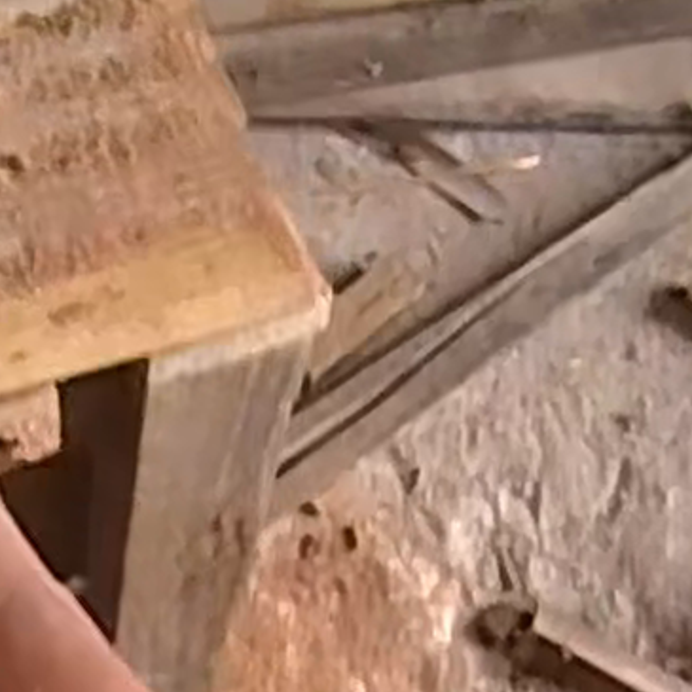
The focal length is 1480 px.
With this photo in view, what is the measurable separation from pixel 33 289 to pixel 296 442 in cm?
43.2

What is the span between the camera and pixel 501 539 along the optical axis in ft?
2.909

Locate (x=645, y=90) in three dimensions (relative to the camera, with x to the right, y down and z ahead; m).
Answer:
(0.211, -0.182, 1.061)

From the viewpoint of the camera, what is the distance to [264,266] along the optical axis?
45.3 cm

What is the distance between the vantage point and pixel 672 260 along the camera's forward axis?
3.286 feet

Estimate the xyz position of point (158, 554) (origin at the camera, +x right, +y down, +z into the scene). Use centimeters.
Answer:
(-7.2, 7.8, 57.0)

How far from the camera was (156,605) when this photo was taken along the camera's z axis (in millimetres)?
607

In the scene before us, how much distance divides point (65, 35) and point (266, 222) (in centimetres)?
10.3

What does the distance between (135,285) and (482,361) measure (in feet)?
1.634

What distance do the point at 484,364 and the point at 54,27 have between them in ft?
1.572

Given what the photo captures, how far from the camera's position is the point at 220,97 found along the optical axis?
48.9 cm

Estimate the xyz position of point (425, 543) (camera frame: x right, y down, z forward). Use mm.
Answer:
(43, 110, 870)

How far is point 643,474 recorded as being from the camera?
913 millimetres

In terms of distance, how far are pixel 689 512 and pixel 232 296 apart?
522 millimetres

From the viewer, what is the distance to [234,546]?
595mm

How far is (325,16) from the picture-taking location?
3.298 feet

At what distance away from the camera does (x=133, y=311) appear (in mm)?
441
